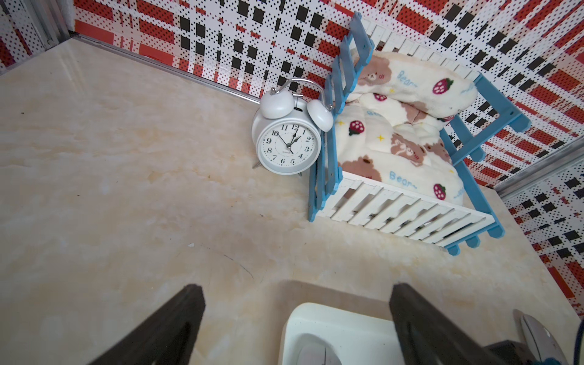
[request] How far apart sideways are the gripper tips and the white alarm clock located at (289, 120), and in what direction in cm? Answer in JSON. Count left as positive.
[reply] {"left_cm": 0.7}
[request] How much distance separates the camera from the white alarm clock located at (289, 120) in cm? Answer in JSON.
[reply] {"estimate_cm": 28.3}
